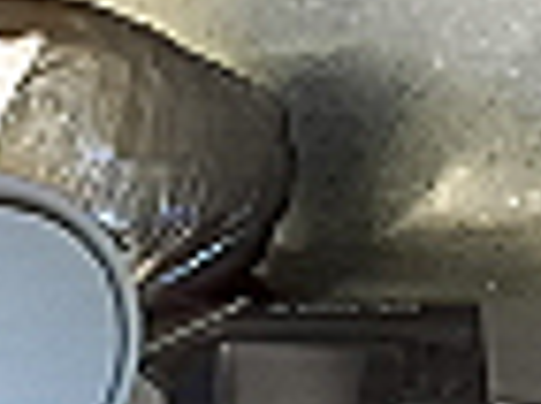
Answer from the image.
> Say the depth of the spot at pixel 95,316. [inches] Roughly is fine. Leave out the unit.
11
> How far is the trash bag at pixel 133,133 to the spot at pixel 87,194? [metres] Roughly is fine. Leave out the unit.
0.05
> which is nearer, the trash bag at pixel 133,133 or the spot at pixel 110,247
spot at pixel 110,247
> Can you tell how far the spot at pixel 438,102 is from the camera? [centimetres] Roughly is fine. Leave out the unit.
60
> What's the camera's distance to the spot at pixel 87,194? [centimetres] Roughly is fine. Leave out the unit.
52
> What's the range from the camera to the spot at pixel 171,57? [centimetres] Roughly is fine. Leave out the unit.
55
